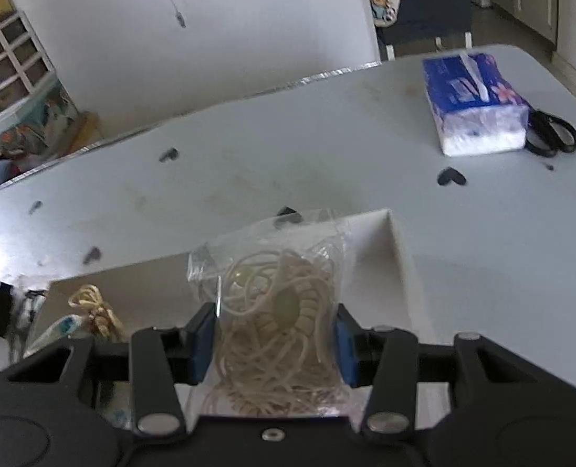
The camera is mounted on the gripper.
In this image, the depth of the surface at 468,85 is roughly 32.4cm.
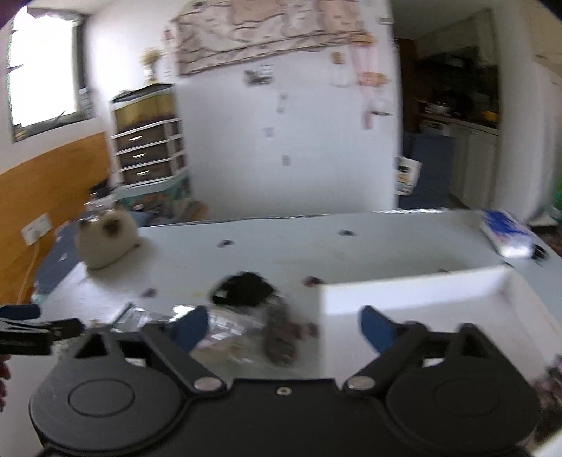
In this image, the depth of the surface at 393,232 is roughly 52.9cm.
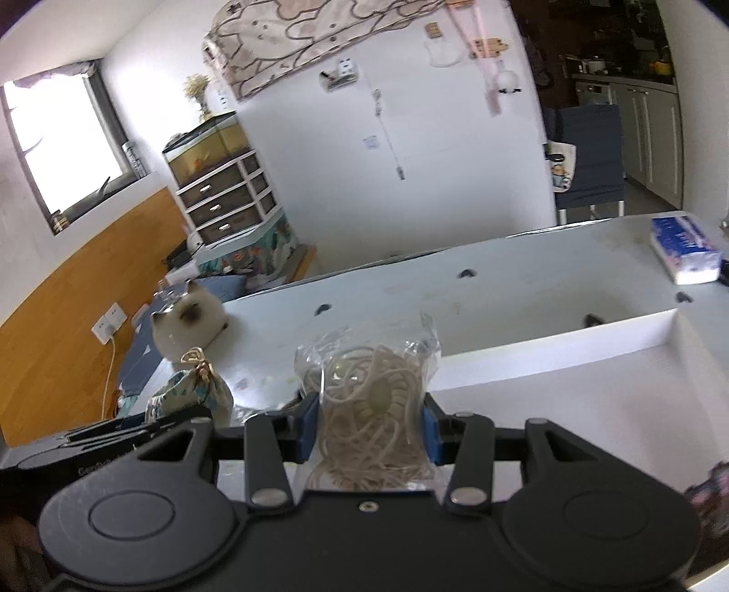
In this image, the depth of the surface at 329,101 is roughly 111.9cm.
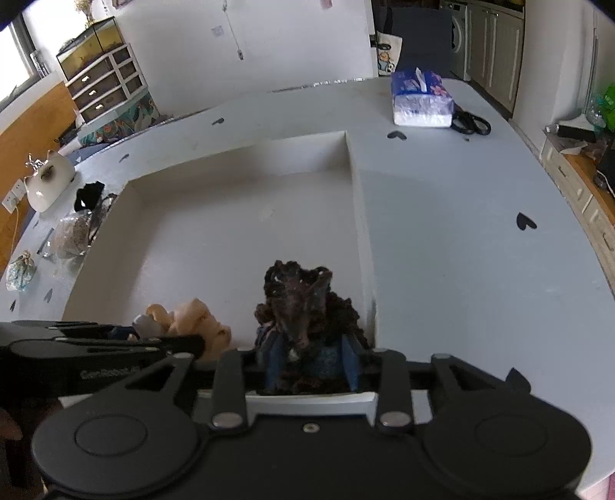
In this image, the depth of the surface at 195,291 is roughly 26.9cm.
